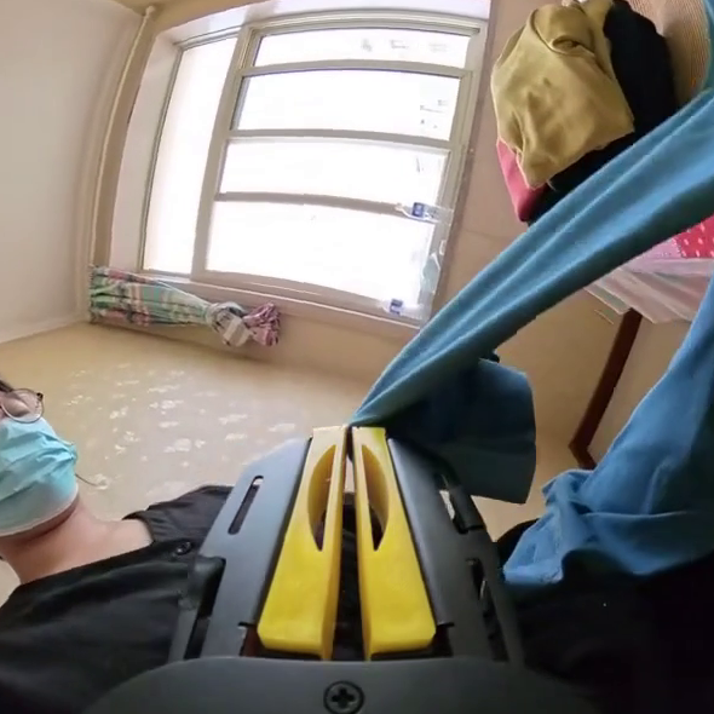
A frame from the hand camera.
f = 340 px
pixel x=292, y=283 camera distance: 68.1 in
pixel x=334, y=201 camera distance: 63.6 in
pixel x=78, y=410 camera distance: 35.2 in
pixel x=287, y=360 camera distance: 64.2 in
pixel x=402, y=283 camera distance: 62.6 in
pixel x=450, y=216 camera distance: 54.0 in
